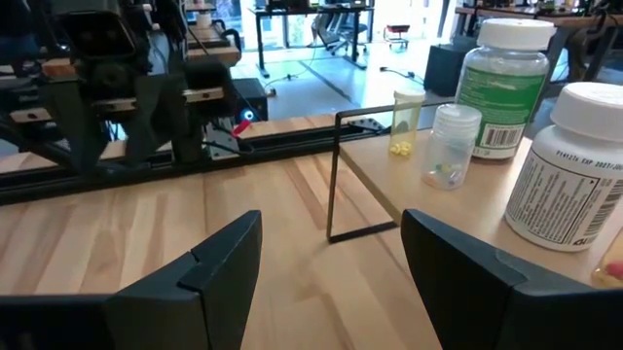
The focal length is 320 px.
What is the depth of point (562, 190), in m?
0.17
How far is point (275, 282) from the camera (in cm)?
35.3
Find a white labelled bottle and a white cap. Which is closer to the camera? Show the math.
White labelled bottle: pixel (568, 191), depth ≈ 17.3 cm
White cap: pixel (507, 33), depth ≈ 23.8 cm
Comparison: 17.3 < 23.8
Closer to the camera: white labelled bottle
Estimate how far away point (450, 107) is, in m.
0.24
